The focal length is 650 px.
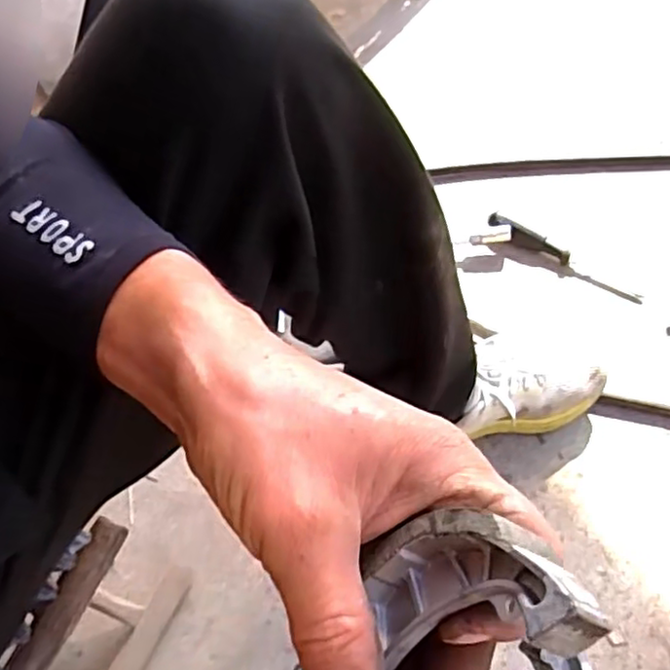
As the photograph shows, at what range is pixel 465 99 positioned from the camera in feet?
6.035

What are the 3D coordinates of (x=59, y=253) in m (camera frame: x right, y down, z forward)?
(-0.106, -0.032, 0.263)

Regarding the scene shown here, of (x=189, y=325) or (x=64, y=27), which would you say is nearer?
(x=189, y=325)

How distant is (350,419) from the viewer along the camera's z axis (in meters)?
0.200

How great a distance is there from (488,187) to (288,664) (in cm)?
61.8

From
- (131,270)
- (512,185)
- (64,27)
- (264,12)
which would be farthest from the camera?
(64,27)

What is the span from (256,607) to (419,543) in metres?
0.487

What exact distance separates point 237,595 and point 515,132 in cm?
160.0

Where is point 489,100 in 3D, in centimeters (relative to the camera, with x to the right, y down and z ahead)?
(44.5, -67.5, 181.6)

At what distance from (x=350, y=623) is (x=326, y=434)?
0.052m

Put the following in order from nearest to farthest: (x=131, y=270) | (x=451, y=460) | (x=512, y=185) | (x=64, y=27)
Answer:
(x=451, y=460) → (x=131, y=270) → (x=512, y=185) → (x=64, y=27)

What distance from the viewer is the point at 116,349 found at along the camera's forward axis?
250 millimetres

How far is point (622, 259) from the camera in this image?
30.46 inches

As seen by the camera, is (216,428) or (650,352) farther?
(650,352)

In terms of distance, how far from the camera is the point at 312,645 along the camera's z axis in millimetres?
185

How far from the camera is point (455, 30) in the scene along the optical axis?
64.57 inches

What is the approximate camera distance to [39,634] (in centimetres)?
50.5

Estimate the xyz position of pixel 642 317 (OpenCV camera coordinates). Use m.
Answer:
(0.363, -0.020, 0.736)

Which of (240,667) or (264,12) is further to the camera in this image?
(240,667)

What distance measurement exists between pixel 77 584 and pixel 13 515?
18.6 cm

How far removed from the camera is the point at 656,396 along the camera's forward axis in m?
0.673

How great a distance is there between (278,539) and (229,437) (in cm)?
3.4

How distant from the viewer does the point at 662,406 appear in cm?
66.6
